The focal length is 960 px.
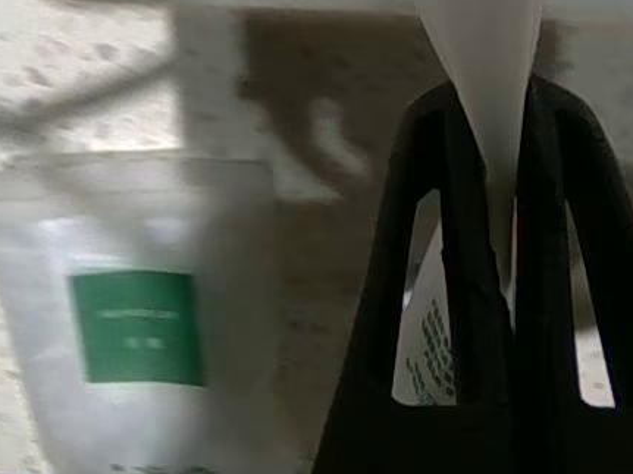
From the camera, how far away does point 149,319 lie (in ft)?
0.736

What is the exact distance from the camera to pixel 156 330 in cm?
22.5

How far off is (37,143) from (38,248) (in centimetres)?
2.4

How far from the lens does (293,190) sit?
21.6 centimetres

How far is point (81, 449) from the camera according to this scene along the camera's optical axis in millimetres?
245

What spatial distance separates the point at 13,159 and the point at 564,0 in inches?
4.92

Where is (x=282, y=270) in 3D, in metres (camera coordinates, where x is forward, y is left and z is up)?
(0.226, 0.007, -0.007)

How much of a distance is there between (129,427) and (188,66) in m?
0.090

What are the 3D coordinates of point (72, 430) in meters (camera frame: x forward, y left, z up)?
(0.243, 0.058, -0.046)

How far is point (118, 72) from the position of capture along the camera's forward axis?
207mm

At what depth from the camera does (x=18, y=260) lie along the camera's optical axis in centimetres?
22.3

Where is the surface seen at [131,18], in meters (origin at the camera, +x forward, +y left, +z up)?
(0.201, 0.038, 0.046)

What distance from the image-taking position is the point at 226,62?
20.3cm

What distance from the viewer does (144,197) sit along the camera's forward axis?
21.4cm

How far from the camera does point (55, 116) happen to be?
21.3cm
